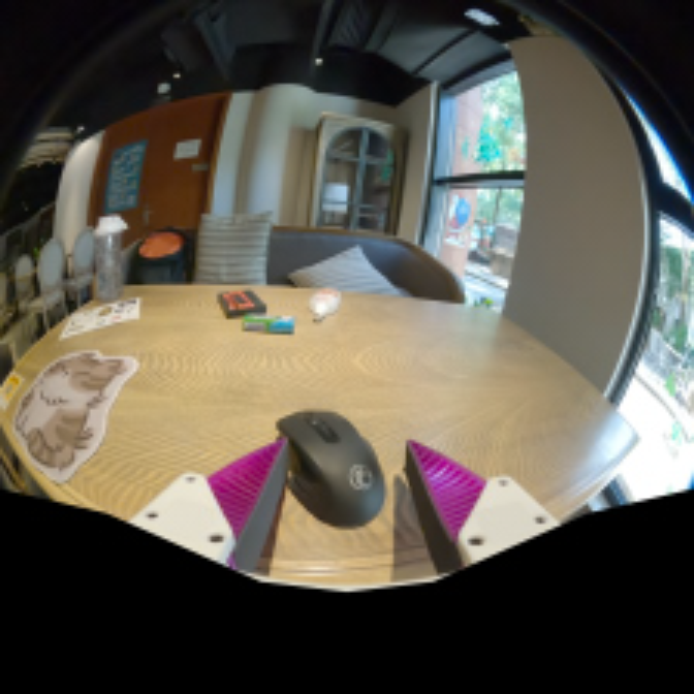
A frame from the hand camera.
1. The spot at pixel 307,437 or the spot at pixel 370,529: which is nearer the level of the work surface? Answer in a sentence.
The one that's lower is the spot at pixel 370,529.
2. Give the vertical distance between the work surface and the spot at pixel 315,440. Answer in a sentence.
Relative to the work surface, the height of the spot at pixel 315,440 is 39 mm.
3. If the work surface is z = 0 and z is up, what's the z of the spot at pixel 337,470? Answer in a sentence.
Measured up from the work surface, the spot at pixel 337,470 is at 36 mm.
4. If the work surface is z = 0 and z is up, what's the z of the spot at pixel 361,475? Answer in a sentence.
The spot at pixel 361,475 is 32 mm above the work surface.
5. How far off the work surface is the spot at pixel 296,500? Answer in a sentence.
Relative to the work surface, the height of the spot at pixel 296,500 is 0 mm.
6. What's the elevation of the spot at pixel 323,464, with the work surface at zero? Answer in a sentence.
Relative to the work surface, the height of the spot at pixel 323,464 is 37 mm.
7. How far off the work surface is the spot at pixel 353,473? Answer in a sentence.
The spot at pixel 353,473 is 34 mm above the work surface.
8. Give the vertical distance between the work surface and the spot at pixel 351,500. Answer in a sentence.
Relative to the work surface, the height of the spot at pixel 351,500 is 24 mm.
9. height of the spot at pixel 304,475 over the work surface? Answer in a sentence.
The spot at pixel 304,475 is 22 mm above the work surface.
